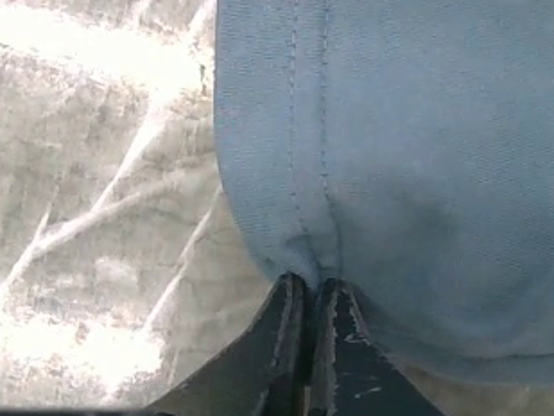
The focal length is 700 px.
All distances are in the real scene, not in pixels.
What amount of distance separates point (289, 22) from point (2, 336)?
89mm

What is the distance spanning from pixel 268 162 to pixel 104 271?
0.137 ft

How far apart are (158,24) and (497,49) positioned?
0.072m

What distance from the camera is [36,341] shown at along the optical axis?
0.502ft

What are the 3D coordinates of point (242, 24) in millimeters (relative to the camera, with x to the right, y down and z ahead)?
(-7, -38, 147)

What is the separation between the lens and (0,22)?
150 millimetres

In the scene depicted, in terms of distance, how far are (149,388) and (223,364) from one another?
63mm

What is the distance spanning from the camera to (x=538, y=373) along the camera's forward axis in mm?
153

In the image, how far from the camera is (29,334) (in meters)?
0.153

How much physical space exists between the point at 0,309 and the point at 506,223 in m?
0.108

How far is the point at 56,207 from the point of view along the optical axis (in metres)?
0.152

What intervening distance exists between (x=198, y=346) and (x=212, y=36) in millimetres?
66

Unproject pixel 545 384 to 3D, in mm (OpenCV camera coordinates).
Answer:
(61, 40, 153)

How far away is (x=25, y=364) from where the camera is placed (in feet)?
0.502

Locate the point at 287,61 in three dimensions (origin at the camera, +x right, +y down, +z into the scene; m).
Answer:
(0.002, -0.030, 0.147)

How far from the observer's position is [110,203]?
15.2cm

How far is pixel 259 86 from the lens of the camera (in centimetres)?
14.7

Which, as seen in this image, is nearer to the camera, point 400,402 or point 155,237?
point 400,402

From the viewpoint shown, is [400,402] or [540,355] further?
[540,355]

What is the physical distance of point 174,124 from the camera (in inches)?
5.96
